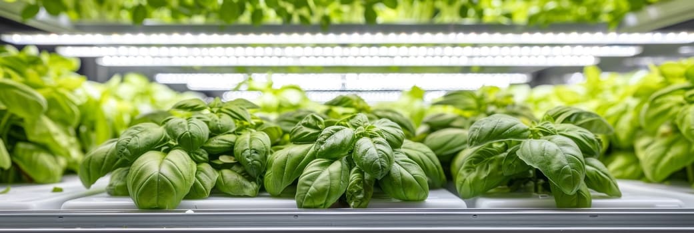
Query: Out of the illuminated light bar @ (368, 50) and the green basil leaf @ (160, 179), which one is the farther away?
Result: The illuminated light bar lies farther out.
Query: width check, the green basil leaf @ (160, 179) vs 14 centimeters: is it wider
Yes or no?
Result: no
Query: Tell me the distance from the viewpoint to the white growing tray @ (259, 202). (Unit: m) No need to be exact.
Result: It's 0.77 meters away.
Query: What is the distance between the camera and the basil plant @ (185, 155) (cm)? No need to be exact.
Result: 78 centimeters or so.
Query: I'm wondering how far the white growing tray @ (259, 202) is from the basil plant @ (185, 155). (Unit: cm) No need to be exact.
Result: I'd say 9 centimeters.
